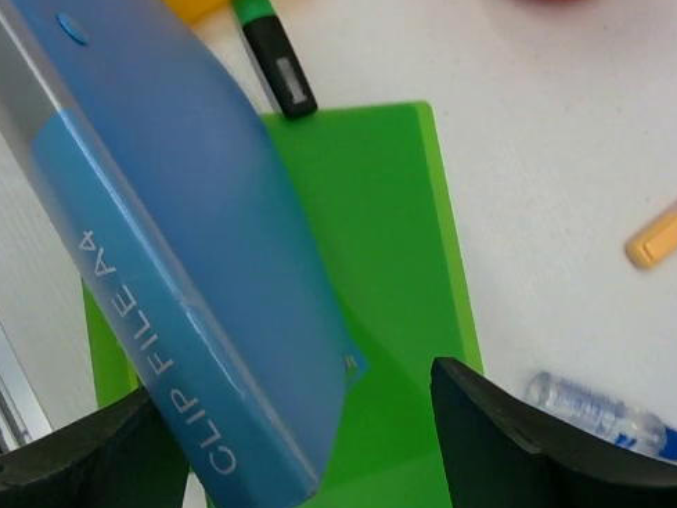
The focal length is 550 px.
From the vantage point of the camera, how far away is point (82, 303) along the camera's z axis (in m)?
0.341

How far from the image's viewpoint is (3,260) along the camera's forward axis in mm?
339

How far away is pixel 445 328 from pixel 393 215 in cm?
8.4

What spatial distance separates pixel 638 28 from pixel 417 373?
0.314 meters

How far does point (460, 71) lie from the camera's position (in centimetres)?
40.3

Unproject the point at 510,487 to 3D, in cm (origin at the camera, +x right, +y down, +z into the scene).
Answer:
(2.8, 3.9, 8.8)

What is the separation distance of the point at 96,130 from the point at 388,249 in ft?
0.907

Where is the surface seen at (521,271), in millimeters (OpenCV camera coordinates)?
(127, 13, 383)

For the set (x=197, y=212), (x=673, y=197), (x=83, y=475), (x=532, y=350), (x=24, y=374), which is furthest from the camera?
(x=673, y=197)

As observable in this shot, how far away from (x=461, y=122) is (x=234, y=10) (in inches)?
6.95

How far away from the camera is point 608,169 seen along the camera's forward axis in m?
0.405

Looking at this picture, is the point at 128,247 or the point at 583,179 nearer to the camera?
the point at 128,247

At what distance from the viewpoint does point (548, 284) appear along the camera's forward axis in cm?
38.5

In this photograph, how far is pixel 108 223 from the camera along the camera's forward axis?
0.101 meters

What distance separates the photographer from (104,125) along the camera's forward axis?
112 mm

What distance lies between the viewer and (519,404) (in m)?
0.106

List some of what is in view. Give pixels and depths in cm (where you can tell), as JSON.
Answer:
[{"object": "clear pen", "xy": [600, 415]}, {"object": "file", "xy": [179, 229], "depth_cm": 11.7}]

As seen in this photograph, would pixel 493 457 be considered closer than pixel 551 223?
Yes
